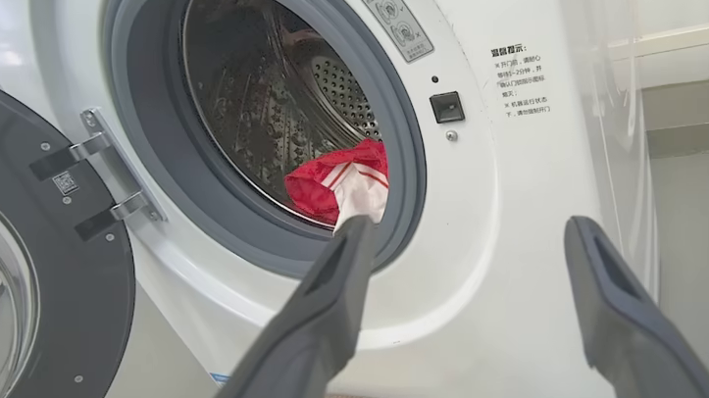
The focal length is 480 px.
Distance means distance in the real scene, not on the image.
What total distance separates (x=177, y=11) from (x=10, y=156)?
0.645 ft

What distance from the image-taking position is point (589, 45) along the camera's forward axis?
0.27m

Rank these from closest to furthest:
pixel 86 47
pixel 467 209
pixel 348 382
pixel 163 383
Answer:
pixel 467 209, pixel 86 47, pixel 348 382, pixel 163 383

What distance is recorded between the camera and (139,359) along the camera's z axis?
3.401 feet

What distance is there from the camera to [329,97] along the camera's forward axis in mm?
726

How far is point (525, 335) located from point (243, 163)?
0.39 metres

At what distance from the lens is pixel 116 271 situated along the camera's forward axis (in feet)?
1.84

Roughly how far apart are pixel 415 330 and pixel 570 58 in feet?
0.97

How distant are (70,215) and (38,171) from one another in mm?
49

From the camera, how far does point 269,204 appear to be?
0.60m

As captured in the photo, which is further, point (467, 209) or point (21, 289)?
point (21, 289)

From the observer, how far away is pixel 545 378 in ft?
1.32

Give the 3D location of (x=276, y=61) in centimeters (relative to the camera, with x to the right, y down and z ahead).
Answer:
(-11.1, -19.8, 71.6)

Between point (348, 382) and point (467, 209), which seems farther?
point (348, 382)

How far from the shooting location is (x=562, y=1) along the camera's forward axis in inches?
9.21

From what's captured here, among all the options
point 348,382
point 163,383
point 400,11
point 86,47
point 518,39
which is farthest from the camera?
point 163,383

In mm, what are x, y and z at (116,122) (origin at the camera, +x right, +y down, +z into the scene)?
(-232, -78, 526)

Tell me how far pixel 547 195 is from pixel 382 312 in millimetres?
237

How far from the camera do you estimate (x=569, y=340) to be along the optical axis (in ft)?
1.19

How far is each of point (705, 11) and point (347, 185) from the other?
0.79 meters

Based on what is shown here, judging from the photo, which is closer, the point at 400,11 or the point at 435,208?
the point at 400,11

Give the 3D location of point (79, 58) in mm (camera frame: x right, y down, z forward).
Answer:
(-254, -133, 495)

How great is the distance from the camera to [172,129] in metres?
0.55
